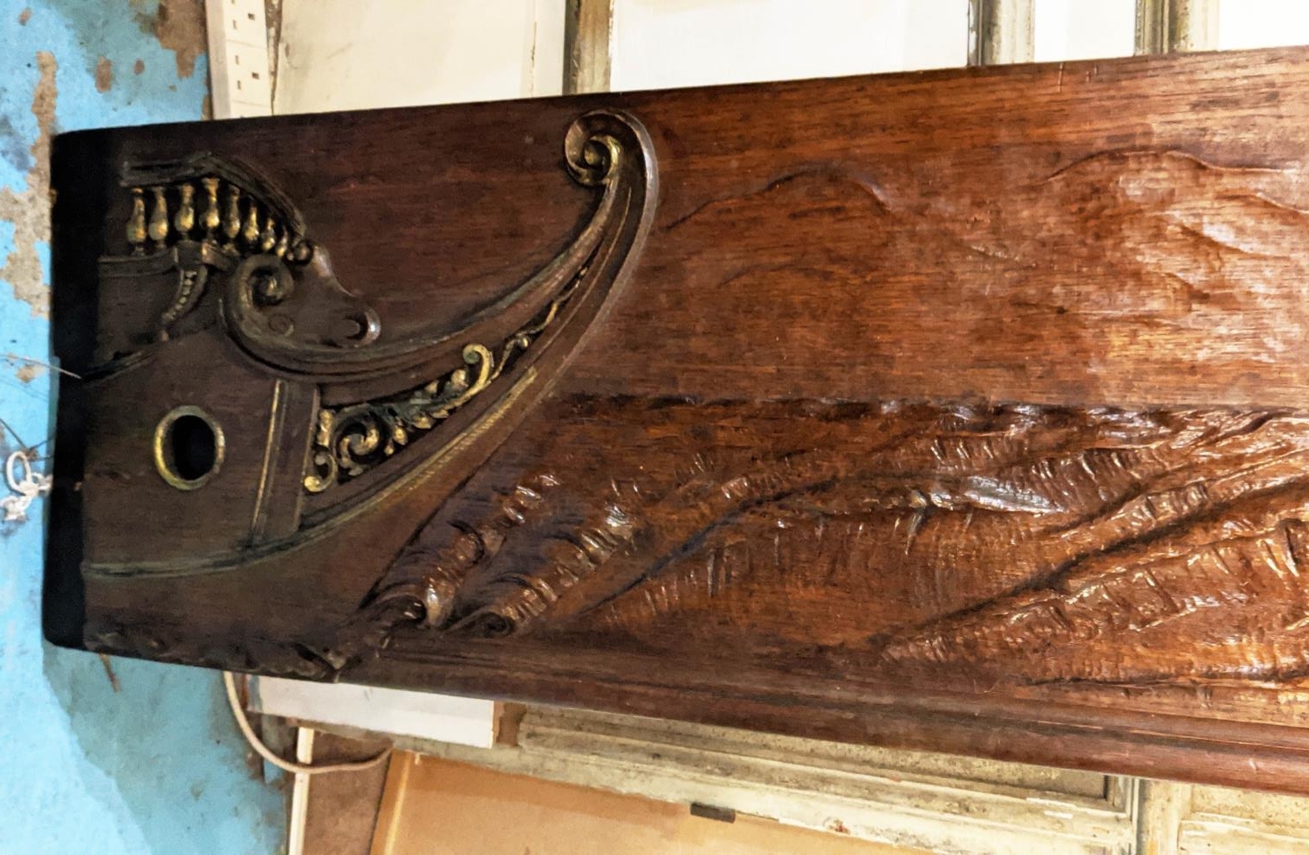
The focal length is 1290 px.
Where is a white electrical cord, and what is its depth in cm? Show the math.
Location: (285, 762)
Opposite edges: (228, 705), (371, 768)
Span in the image = sqrt((371 - 228)**2 + (768 - 705)**2) = 156 px
Real span ~ 13.4 cm
Depth = focal length * real span / span in the image = 1290 * 13.4 / 156 = 110.8 cm
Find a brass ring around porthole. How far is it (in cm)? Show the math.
Location: (188, 448)
Opposite edges: (186, 489), (190, 405)
Span in the image = sqrt((190 - 186)**2 + (489 - 405)**2) = 84 px
Real span ~ 5.5 cm
Depth = focal length * real span / span in the image = 1290 * 5.5 / 84 = 84.5 cm
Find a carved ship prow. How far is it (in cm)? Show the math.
Location: (314, 366)
Opposite edges: (86, 461), (648, 229)
Span in the image = sqrt((648 - 86)**2 + (461 - 229)**2) = 608 px
Real span ~ 38.0 cm
Depth = focal length * real span / span in the image = 1290 * 38.0 / 608 = 80.6 cm
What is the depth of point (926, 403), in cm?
70.2
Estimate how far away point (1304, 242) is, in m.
0.655
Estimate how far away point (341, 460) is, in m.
0.792
